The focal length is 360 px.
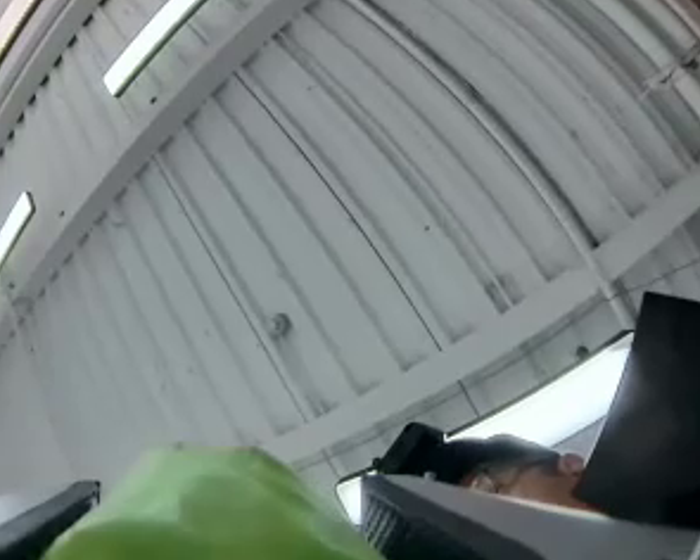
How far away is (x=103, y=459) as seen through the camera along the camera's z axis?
2.004 metres

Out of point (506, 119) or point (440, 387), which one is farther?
point (506, 119)

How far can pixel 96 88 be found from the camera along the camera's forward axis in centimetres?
217.9

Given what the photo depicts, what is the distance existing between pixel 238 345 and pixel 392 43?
174.0cm

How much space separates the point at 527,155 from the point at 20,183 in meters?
3.839

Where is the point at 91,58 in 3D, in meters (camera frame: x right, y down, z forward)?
(-1.946, -1.935, 2.222)

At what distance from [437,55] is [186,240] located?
64.42 inches

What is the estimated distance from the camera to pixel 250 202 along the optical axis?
184.5 cm

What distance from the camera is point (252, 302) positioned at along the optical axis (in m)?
1.817

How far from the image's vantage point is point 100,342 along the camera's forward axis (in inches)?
80.27

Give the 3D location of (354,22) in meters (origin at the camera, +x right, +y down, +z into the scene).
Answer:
(0.105, -1.350, 1.771)

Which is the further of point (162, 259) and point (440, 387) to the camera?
point (162, 259)

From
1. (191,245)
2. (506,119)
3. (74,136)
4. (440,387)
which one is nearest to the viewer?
(440,387)

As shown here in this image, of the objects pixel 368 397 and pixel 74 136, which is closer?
pixel 368 397

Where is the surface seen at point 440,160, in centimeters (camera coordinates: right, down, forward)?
(41.5, -53.0, 166.6)

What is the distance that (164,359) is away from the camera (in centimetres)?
191.8

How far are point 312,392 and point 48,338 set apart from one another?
2.254m

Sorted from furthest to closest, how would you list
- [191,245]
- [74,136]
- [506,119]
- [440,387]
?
[74,136] > [191,245] > [506,119] > [440,387]

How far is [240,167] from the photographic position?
6.121 ft

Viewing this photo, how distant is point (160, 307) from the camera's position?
1942 millimetres

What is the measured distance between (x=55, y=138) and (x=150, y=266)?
1689 millimetres

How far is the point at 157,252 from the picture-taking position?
6.426ft

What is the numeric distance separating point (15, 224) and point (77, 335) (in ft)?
3.186
